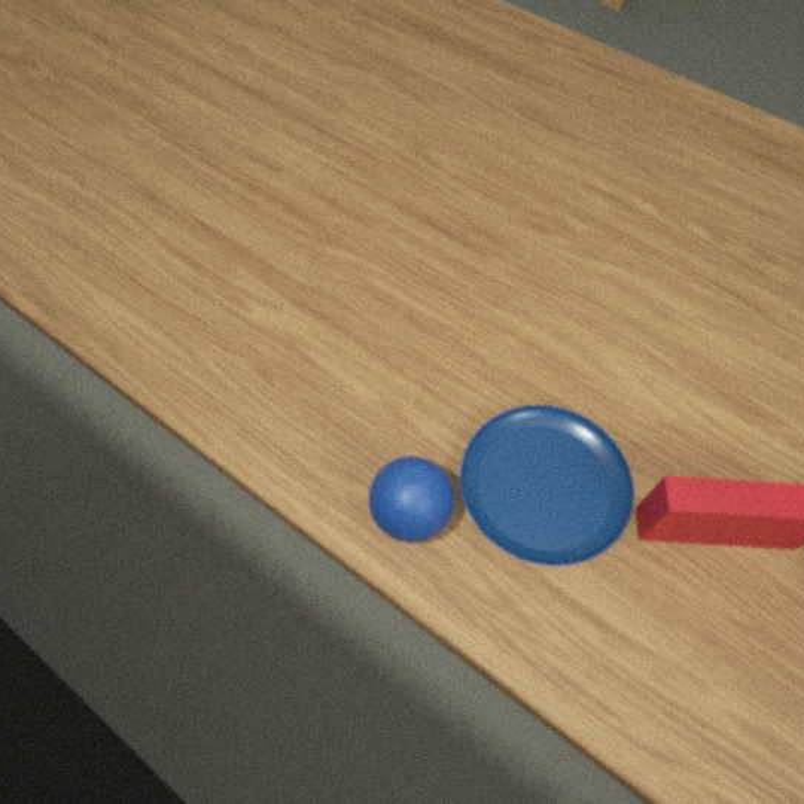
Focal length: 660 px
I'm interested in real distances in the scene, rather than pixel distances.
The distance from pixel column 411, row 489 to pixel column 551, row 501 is 13.3 centimetres.
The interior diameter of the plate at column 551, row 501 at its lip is 13.8 centimetres.
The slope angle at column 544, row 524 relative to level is 0 deg.
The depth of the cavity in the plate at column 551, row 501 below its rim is 1.1 centimetres.
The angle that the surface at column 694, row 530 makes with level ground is 90 deg.
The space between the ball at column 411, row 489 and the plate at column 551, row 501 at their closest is 1.3 centimetres.
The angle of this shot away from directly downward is 29 deg.
